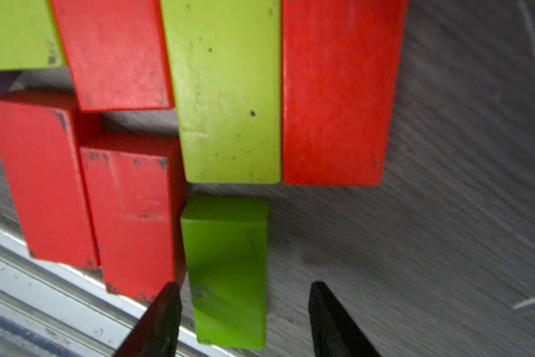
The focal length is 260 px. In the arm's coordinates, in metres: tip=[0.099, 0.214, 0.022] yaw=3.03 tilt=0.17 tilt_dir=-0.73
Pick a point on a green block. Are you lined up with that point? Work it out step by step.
Green block: pixel (223, 246)
Where the gripper would land: (252, 293)
Gap right in the image ≈ -0.010 m
Gap up in the image ≈ 0.020 m
Image right, in the arm's axes = (cos(yaw), sin(yaw)) = (cos(3.03), sin(3.03)) = (-0.994, 0.111)
Image up, in the arm's axes = (-sin(yaw), cos(yaw)) = (-0.111, -0.994)
Move = gap right × image right + gap up × image up = -0.010 × (-0.994, 0.111) + 0.020 × (-0.111, -0.994) = (0.008, -0.021) m
Goal = tip + move = (0.099, 0.214) + (0.008, -0.021) = (0.107, 0.193) m
Distance to move = √(0.008² + (-0.021)²) = 0.022 m
Lined up (within 0.02 m)? 0.022 ≥ 0.02, so no
